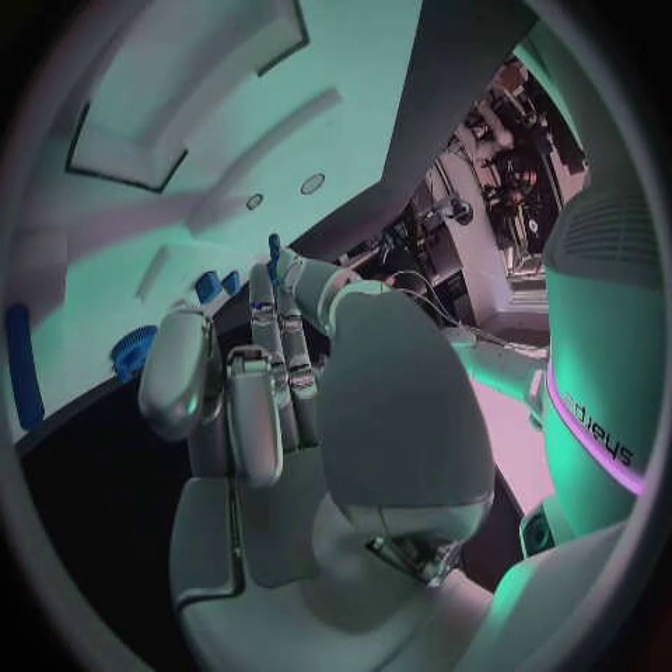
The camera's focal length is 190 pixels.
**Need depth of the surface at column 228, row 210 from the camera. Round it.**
Around 10 centimeters

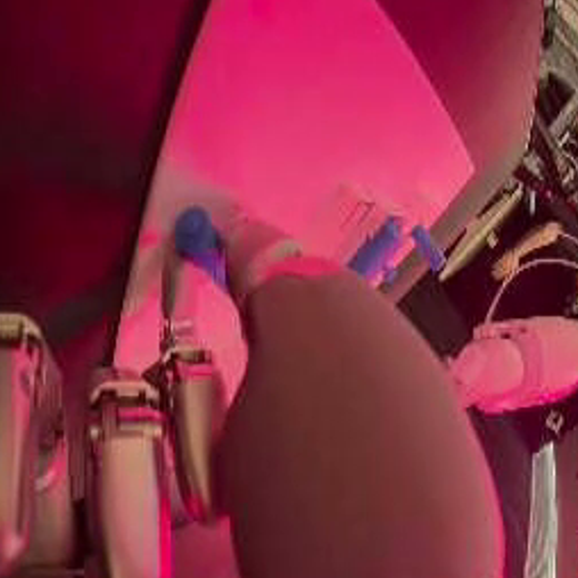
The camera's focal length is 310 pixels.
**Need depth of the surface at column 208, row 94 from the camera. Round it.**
Around 9 centimeters

